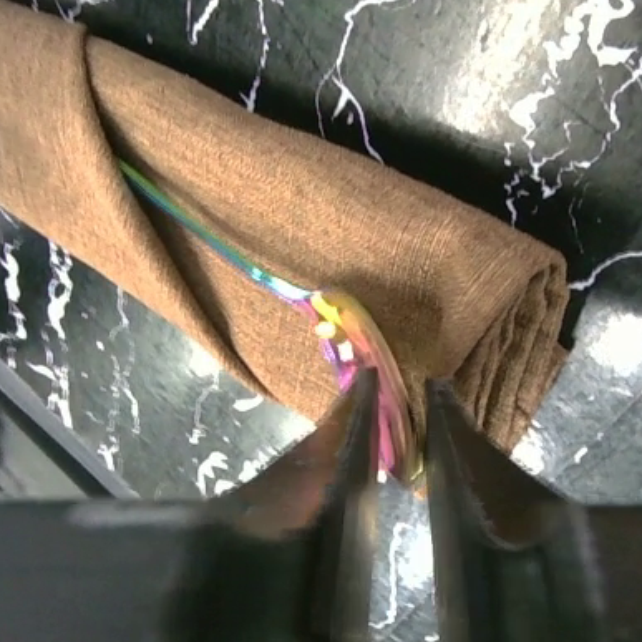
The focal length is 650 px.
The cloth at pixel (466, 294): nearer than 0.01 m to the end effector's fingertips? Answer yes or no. No
